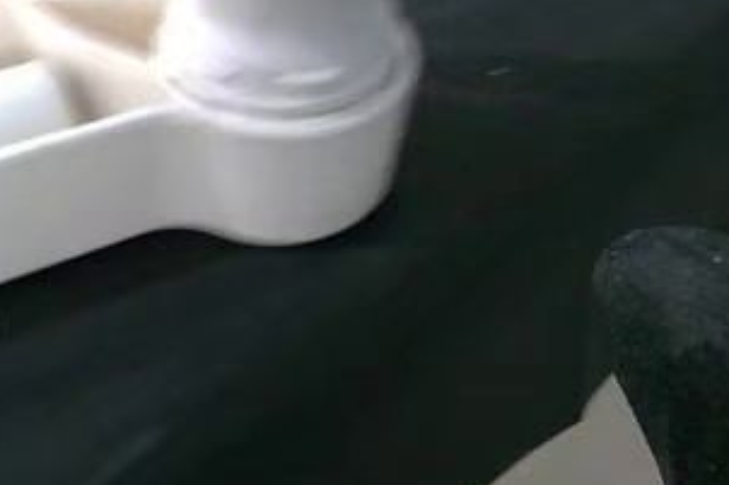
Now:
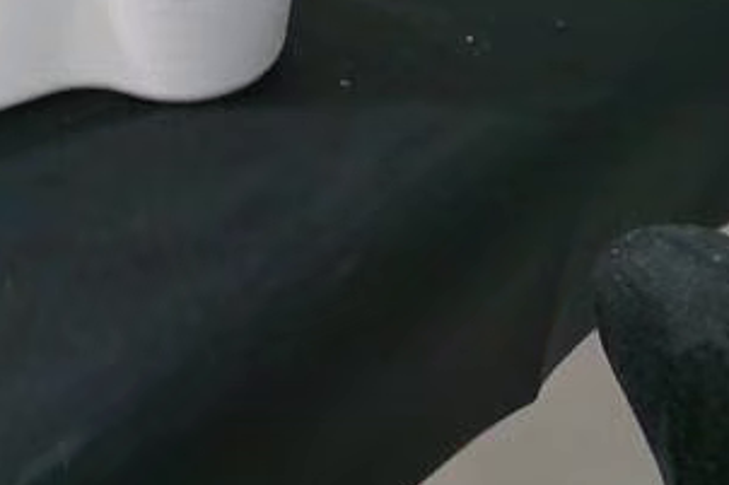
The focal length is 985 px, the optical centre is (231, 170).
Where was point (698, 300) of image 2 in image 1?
on the gripper
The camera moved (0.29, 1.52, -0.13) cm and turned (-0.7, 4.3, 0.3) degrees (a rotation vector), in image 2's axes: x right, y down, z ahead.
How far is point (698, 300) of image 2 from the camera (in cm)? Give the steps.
Match in image 1: it moves with the camera, so can't triangulate
Depth by eye ≈ 8.2 cm
